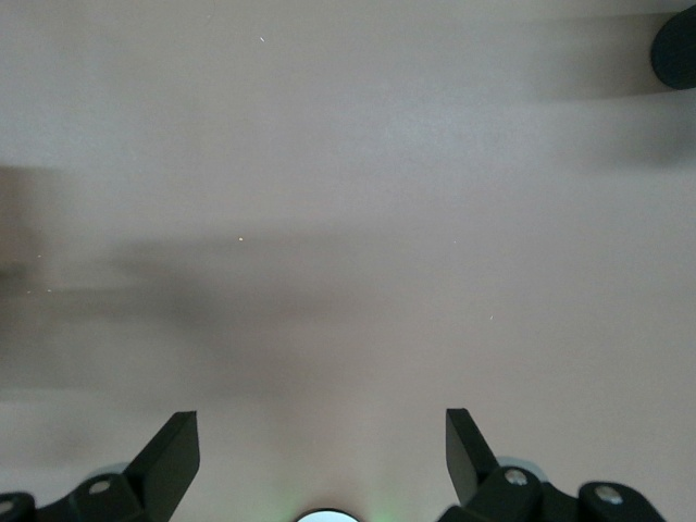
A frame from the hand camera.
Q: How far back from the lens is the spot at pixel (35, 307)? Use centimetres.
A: 64.9 cm.
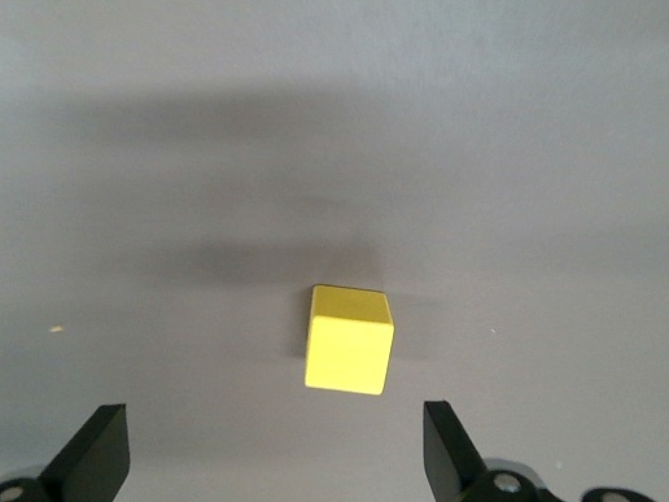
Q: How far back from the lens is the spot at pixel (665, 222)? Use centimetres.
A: 32.3 cm.
